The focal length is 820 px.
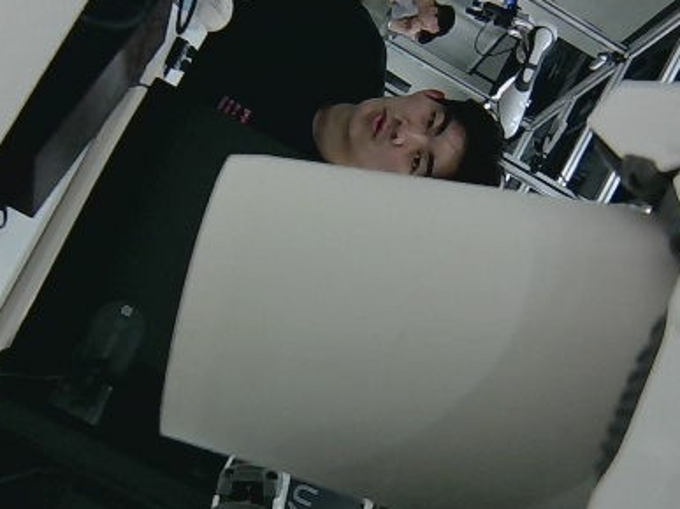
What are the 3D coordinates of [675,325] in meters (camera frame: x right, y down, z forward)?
(0.036, 0.008, 0.088)

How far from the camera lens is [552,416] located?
4.45 inches

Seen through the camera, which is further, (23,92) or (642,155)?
(23,92)

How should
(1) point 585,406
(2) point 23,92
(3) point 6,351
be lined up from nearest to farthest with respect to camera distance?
(1) point 585,406 < (2) point 23,92 < (3) point 6,351

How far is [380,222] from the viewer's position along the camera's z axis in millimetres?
124

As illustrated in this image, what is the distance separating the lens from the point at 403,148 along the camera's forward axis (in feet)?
4.284

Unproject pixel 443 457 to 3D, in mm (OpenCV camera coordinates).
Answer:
(15, 29, 116)

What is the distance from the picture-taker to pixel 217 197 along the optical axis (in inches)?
5.06

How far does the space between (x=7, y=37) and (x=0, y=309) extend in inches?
22.23

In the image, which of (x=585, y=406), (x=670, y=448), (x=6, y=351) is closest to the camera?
(x=670, y=448)

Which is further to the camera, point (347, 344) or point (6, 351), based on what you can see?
point (6, 351)

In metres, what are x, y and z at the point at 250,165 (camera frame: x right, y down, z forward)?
(-0.014, -0.014, 0.133)

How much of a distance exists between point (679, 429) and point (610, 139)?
60 millimetres

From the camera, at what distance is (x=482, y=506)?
0.395 ft

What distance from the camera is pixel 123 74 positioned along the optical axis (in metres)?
0.670

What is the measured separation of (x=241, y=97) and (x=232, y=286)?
1.284m

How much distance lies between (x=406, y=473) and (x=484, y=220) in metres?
0.040

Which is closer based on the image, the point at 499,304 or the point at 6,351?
the point at 499,304

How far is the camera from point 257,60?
138.5 cm

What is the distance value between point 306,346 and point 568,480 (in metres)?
0.042

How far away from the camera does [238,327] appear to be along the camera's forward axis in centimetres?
12.0

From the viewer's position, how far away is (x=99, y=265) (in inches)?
25.74

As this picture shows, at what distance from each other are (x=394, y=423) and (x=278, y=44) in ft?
4.402
